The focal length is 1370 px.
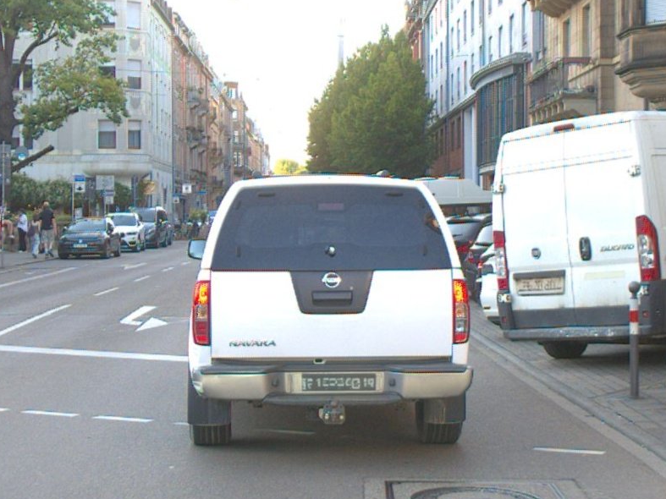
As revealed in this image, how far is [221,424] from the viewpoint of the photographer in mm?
8667

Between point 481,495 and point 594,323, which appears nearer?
point 481,495

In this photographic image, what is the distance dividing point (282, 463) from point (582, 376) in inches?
213

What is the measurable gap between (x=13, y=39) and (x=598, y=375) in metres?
62.2

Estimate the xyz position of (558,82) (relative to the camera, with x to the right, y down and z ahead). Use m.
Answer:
(6.78, -4.79, 41.02)

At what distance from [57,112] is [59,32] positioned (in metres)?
5.60

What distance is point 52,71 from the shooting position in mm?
70405

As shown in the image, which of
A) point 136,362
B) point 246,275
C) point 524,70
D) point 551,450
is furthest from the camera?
point 524,70

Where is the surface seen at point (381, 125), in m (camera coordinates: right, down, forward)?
(2.82, -6.89, 79.81)

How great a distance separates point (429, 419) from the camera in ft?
30.8

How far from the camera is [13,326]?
19074 millimetres

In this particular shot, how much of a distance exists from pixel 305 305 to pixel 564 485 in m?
1.79

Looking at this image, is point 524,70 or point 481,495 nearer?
point 481,495

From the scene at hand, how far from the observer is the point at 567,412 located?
1083 centimetres

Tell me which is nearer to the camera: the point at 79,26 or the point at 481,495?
the point at 481,495

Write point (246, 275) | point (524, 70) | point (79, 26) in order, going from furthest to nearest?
point (79, 26) > point (524, 70) > point (246, 275)

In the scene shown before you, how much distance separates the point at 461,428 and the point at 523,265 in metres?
5.54

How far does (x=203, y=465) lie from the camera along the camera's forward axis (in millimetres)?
8381

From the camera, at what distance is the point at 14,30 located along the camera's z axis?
2796 inches

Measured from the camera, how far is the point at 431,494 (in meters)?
7.58

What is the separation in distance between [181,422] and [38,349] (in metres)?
5.98

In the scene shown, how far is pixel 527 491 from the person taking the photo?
7.78 metres

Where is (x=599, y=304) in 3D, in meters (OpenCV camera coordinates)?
(2.66, 0.52, 13.67)
